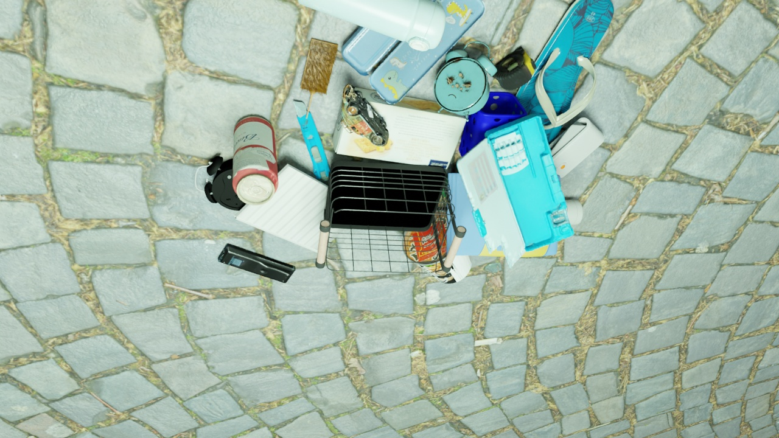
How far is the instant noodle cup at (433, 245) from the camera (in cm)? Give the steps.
Opposite edges: (445, 208), (444, 283)
True size ≈ 15.0 cm
Size in pixels = sqrt((445 - 444)^2 + (283 - 208)^2) = 75 px
Focal length ≈ 560 px
Depth = focal length * true size / size in pixels = 560 * 15.0 / 75 = 112.0 cm
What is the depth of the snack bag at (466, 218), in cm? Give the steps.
Opposite edges: (448, 177), (556, 254)
True size ≈ 24.6 cm
Size in pixels = sqrt((556 - 448)^2 + (254 - 177)^2) = 133 px
Depth = focal length * true size / size in pixels = 560 * 24.6 / 133 = 103.6 cm
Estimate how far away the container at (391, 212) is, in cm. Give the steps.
Opposite edges: (319, 229), (465, 229)
True size ≈ 25.5 cm
Size in pixels = 465 - 319 = 146 px
Depth = focal length * true size / size in pixels = 560 * 25.5 / 146 = 97.8 cm
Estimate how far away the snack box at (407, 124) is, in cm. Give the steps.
Opposite edges: (337, 116), (459, 143)
True size ≈ 21.3 cm
Size in pixels = sqrt((459 - 337)^2 + (143 - 116)^2) = 125 px
Depth = focal length * true size / size in pixels = 560 * 21.3 / 125 = 95.4 cm
